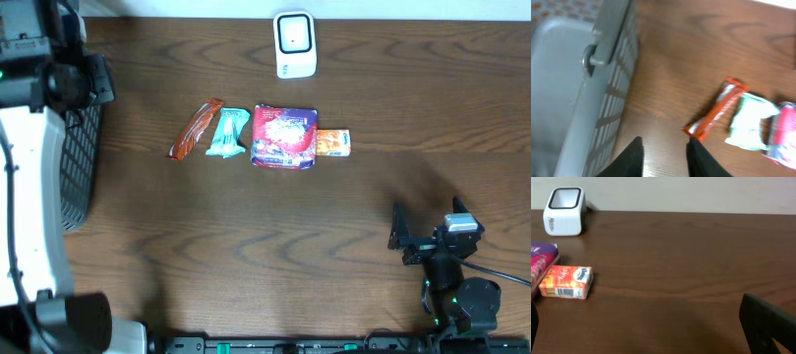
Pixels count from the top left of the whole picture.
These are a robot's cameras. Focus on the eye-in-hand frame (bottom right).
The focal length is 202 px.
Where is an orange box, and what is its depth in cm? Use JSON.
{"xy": [564, 282], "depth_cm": 30.1}
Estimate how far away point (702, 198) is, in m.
0.580
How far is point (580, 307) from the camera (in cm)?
30.3
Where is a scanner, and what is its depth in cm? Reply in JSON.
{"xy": [564, 211], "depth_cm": 46.5}
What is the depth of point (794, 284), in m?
0.335
